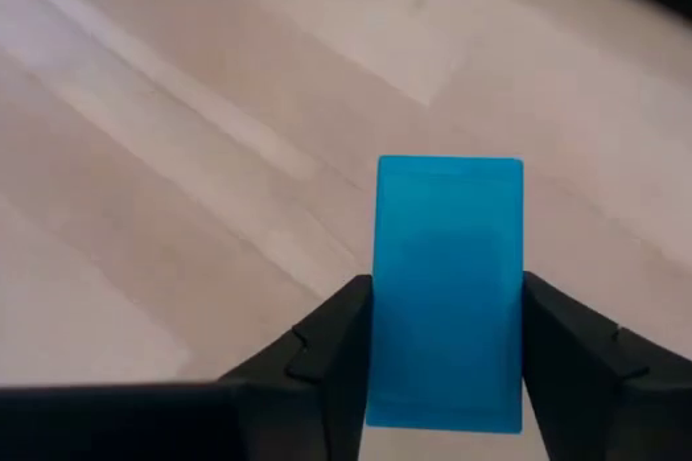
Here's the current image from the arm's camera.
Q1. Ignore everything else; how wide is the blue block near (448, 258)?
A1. 3.1 cm

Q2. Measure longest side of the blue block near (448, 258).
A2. 5.8 cm

